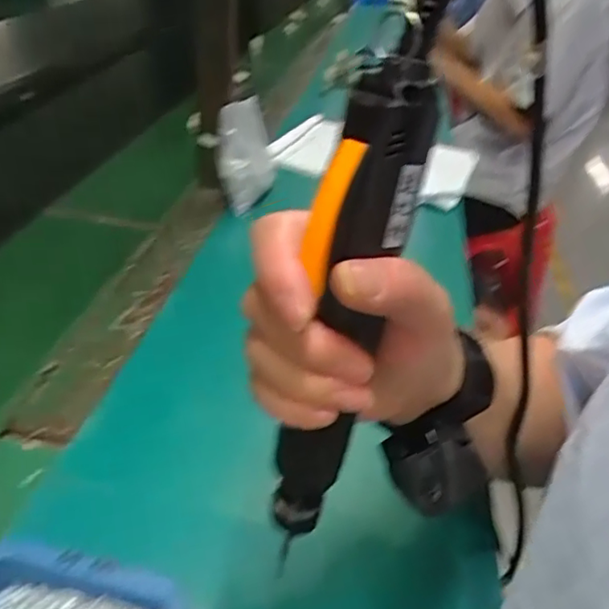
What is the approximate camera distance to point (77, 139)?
119.7 cm

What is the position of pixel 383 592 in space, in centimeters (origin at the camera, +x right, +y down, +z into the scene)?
(5.0, 18.2, 36.5)

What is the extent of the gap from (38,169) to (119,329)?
0.821m

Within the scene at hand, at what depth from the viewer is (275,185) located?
780 mm

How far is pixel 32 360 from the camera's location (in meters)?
0.500

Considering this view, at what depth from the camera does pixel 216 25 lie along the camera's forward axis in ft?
2.848

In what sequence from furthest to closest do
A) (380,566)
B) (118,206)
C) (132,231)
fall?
1. (118,206)
2. (132,231)
3. (380,566)

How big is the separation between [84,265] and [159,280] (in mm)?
160

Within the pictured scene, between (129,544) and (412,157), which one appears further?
(129,544)

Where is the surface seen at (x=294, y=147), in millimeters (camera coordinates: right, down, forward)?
(-16, -243, 891)

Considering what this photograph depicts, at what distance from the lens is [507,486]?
1.241 ft

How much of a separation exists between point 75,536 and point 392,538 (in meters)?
0.207

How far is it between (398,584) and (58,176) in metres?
1.167

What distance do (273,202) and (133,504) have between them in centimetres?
47.3

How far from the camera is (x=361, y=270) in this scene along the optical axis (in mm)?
193

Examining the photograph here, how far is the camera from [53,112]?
41.83 inches

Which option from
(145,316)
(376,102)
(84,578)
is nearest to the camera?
(376,102)

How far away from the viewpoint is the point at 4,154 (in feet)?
3.528

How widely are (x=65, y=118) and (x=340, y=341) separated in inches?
42.64

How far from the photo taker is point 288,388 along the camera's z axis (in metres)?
0.225

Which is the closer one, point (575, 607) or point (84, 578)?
point (575, 607)

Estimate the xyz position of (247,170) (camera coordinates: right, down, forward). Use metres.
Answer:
(-0.072, -0.170, 0.732)

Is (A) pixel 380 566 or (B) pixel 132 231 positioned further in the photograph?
(B) pixel 132 231
